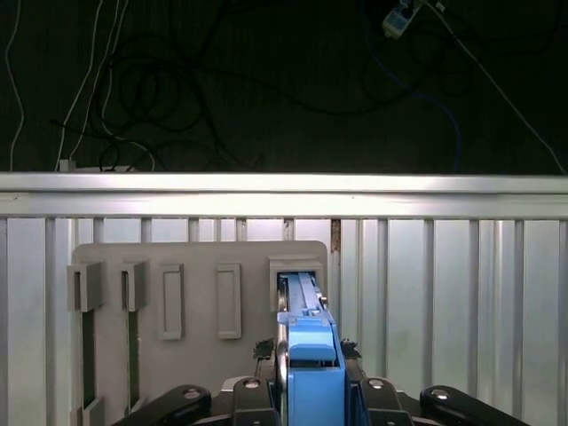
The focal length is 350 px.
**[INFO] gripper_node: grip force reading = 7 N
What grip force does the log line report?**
The log line reports a grip force of 7 N.

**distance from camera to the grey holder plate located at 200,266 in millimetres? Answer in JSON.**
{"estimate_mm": 284}

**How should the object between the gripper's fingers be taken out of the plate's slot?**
Grip it firmly and pull it straight out

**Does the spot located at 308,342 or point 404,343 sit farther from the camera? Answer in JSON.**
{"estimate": "point 404,343"}

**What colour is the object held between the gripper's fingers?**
The held object is light blue.

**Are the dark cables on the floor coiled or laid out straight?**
Mostly loosely coiled

